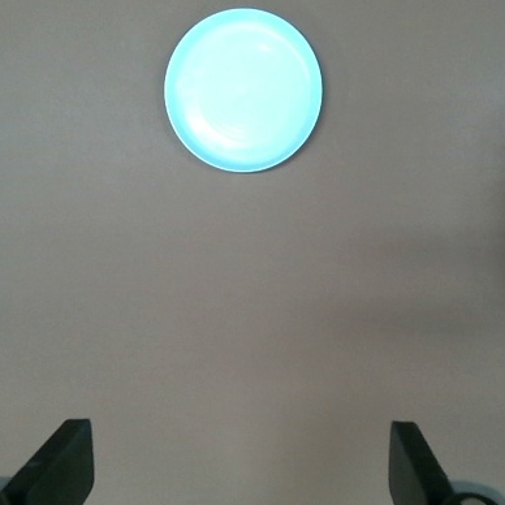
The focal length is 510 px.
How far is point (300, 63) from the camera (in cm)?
58.9
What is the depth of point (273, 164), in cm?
60.4
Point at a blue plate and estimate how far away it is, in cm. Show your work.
Position in the image: (244, 83)
Edge pixels: (244, 9), (244, 171)
Apparent size = 171 − 9 = 162 px
Actual size ≈ 18.4 cm
Distance from the camera = focal length × actual size ÷ apparent size = 510 × 18.4 ÷ 162 = 57.9 cm
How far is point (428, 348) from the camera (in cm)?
64.9
